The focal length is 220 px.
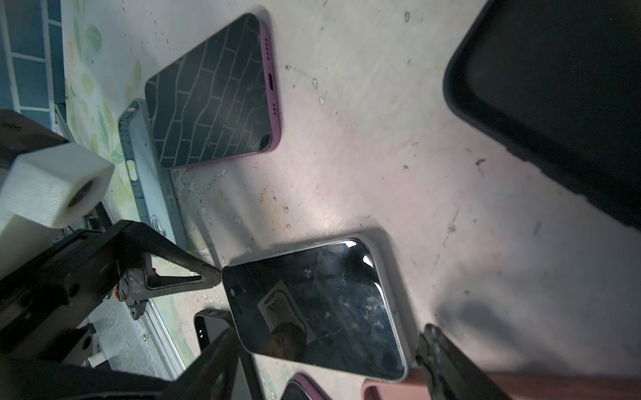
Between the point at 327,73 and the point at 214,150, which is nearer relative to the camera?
the point at 327,73

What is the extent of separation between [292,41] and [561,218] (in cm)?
13.7

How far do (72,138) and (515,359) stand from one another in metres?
0.64

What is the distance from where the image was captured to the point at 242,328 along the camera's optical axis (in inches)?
7.32

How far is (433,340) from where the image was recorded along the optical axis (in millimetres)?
85

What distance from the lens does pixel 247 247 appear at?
0.577 feet

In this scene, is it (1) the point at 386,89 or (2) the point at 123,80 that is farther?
(2) the point at 123,80

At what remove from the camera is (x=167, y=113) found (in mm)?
186

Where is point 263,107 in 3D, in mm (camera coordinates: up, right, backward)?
(55, -35, -129)

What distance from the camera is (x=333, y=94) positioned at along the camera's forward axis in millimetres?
113

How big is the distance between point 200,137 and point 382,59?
138 millimetres

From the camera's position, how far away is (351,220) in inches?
4.77

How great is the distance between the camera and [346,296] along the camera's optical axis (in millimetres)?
122

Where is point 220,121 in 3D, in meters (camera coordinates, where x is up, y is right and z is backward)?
(0.055, -0.071, -0.153)

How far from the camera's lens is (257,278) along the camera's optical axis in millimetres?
162

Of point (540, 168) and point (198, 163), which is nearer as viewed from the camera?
point (540, 168)

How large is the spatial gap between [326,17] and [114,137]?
32.9cm

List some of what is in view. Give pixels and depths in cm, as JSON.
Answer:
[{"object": "purple phone", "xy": [214, 100], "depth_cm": 15.2}, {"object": "silver-edged phone", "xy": [319, 304], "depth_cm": 13.3}, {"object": "pale blue case", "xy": [149, 173], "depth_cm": 24.6}]
